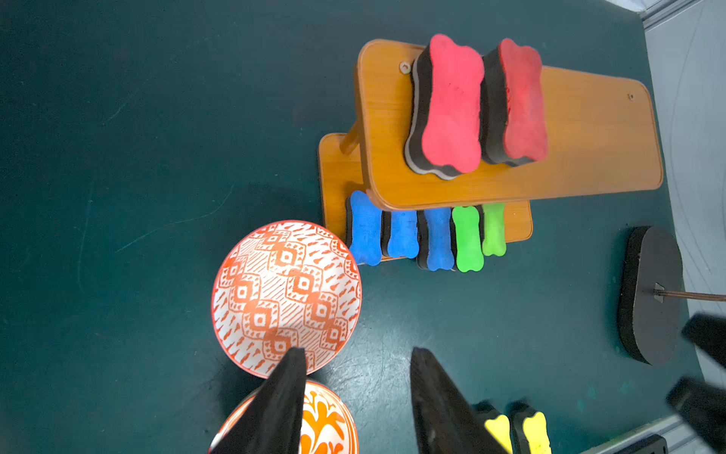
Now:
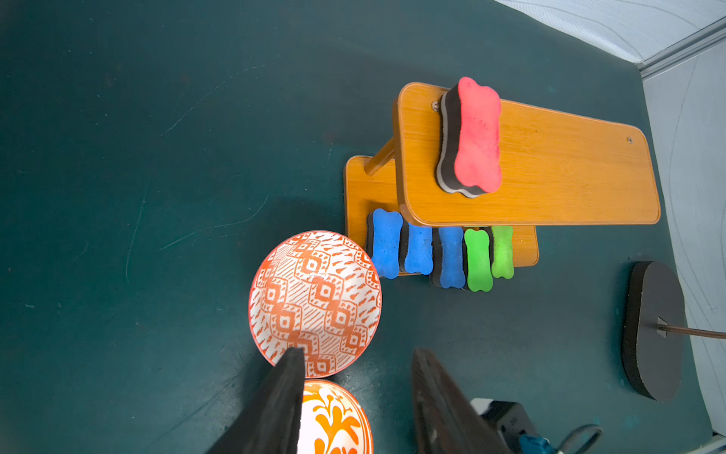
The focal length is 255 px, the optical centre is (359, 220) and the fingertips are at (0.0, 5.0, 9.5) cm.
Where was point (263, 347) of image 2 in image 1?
[232, 351]
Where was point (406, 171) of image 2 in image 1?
[371, 148]
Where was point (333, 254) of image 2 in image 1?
[309, 244]
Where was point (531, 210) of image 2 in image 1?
[519, 184]
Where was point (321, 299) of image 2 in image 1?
[300, 292]
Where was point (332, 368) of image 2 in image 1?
[310, 366]
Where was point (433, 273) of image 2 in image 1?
[419, 256]
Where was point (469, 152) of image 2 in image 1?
[441, 125]
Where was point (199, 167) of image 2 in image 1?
[150, 158]
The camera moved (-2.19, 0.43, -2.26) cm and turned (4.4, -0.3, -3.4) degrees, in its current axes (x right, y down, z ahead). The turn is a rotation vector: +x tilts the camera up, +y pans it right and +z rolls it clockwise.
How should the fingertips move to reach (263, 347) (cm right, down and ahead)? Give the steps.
Match in image 1: (232, 351)
Lens distortion: small
Without the rotation = (232, 351) rotated by (-4.4, 0.3, 3.4) degrees = (220, 368)
Parallax in x = 220 - 263 = -43 px
Pixels from centre = 220 - 359 = -139 px
Depth = (focal length * move right - pixels from centre * move ahead) / parallax = (255 * (-2.19) - (-139) * (-2.26)) / (-43) = (-558.45 - 314.14) / (-43) = -872.59 / (-43) = 20.3 cm
Right of the camera ≈ -7.6 cm
Down from the camera ≈ 9.6 cm
From the fingertips = (right, down, depth) - fingertips = (-7.6, 9.6, 20.3) - (0.0, 5.0, 9.5) = (-7.6, 4.6, 10.8) cm
Would the fingertips close on that exact spot? no
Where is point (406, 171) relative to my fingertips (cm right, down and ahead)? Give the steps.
Match in image 1: (371, 148)
Lens distortion: small
Without the rotation = (371, 148) rotated by (-4.4, 0.3, 3.4) degrees = (376, 170)
Parallax in x = 376 - 406 = -30 px
Pixels from centre = 376 - 359 = 17 px
Depth = (focal length * move right - pixels from centre * move ahead) / parallax = (255 * (-2.19) - 17 * (-2.26)) / (-30) = (-558.45 - (-38.42)) / (-30) = -520.03 / (-30) = 17.3 cm
Right of the camera ≈ 3.2 cm
Down from the camera ≈ -3.1 cm
From the fingertips = (right, down, depth) - fingertips = (3.2, -3.1, 17.3) - (0.0, 5.0, 9.5) = (3.2, -8.1, 7.8) cm
Would the fingertips close on that exact spot? no
